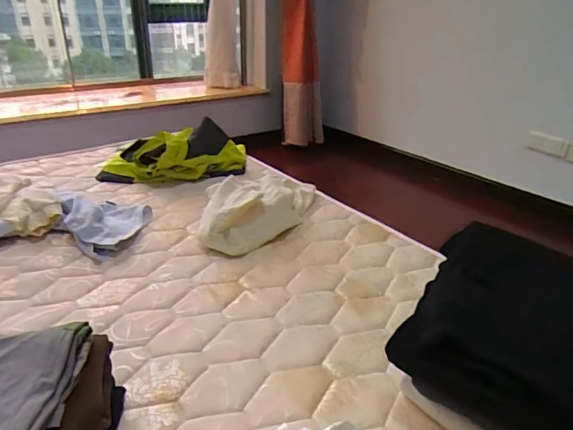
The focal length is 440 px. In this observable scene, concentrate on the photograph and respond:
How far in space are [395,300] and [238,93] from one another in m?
2.025

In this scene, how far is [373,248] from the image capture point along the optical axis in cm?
100.8

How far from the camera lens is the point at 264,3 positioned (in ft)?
8.401

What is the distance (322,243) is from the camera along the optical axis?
1035 millimetres

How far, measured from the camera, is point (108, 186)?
1312mm

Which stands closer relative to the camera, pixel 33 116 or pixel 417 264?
pixel 417 264

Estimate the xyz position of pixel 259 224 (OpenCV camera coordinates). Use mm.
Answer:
(-64, 24, 1033)

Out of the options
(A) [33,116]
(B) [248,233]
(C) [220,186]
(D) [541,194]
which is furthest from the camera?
(A) [33,116]

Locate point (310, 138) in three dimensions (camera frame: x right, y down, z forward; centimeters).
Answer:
(14.7, -47.1, 270.2)

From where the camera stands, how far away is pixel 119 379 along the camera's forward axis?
696 mm

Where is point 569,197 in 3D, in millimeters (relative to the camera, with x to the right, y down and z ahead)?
(1294, -78, 2000)

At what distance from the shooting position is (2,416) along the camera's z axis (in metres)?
0.509

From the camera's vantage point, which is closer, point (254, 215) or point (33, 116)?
point (254, 215)

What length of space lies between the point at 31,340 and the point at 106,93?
1.991 m

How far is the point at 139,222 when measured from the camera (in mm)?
1108

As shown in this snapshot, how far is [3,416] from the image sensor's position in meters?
0.508

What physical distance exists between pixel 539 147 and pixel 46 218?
2.048 meters

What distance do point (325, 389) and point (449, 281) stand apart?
0.246 m

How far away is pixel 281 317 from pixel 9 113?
7.326ft

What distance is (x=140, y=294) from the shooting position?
2.824ft

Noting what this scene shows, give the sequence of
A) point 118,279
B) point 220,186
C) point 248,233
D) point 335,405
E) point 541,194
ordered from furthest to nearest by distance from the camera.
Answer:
point 541,194
point 220,186
point 248,233
point 118,279
point 335,405

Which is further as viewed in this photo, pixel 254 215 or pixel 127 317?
pixel 254 215

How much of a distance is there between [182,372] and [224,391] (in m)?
0.082
